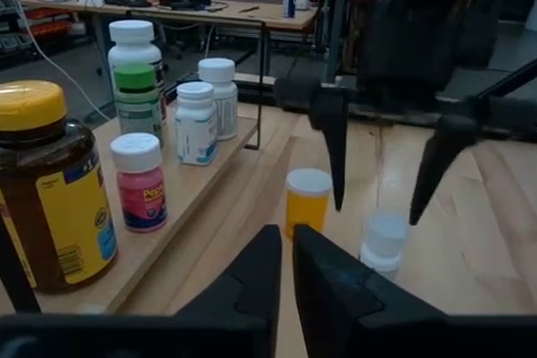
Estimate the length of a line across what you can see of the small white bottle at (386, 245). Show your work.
Real size ≈ 3.4 cm
Edge pixels: (361, 239), (403, 249)
Size in the image = √((403 − 361)² + (249 − 239)²) = 43 px
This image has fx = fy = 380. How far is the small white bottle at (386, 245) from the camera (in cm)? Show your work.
Depth = focal length × real size ÷ size in the image = 380 × 3.4 ÷ 43 = 30.0 cm
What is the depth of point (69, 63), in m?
3.56
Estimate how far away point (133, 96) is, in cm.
41.1
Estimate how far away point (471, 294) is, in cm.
33.9
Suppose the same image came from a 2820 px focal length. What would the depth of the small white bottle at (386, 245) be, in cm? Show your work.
Depth = focal length × real size ÷ size in the image = 2820 × 3.4 ÷ 43 = 223.0 cm
